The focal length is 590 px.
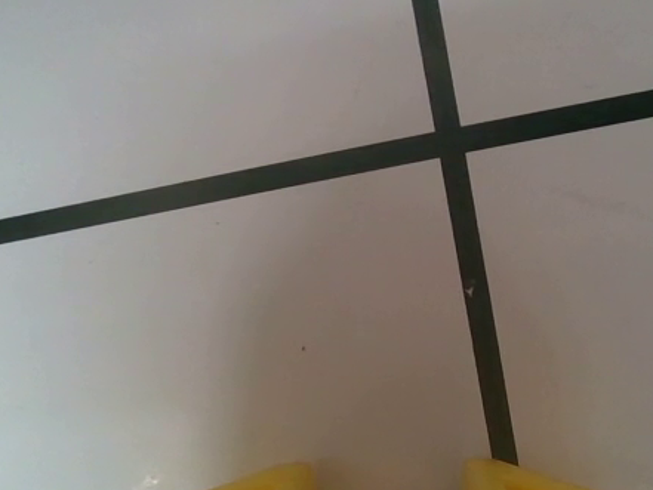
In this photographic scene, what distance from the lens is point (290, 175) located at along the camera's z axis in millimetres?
93

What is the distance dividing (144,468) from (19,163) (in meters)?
0.05

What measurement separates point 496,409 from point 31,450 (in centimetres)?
7.8

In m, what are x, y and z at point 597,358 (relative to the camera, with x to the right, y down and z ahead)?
(0.042, 0.018, 0.086)

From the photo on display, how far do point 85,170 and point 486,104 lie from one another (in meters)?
0.06

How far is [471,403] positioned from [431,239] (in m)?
0.03

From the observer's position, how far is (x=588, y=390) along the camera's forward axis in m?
0.09

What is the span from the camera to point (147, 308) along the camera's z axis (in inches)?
3.83

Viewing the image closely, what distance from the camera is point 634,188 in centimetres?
8.4

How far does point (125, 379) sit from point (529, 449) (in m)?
0.07

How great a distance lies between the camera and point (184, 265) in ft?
0.32

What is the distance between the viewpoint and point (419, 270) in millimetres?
90

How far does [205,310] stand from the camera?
96 millimetres

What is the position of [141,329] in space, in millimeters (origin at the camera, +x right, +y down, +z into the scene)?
(-30, 14, 98)

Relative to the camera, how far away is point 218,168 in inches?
3.72

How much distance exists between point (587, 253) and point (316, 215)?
0.04 metres

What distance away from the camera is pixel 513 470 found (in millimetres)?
81

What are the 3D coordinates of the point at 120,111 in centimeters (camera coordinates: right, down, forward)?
(-3.2, -2.1, 9.7)
